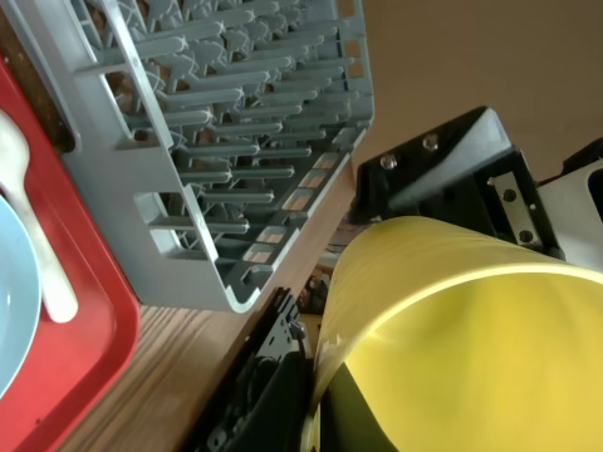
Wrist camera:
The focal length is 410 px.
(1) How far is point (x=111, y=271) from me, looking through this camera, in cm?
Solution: about 33.0 centimetres
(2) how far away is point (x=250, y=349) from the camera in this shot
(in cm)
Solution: about 54.6 centimetres
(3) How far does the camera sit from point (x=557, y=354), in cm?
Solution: about 10.4 centimetres
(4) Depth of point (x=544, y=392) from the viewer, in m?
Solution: about 0.106 metres
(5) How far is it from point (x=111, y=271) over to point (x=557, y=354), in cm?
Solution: about 31.5 centimetres
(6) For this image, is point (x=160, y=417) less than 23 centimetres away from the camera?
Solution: no
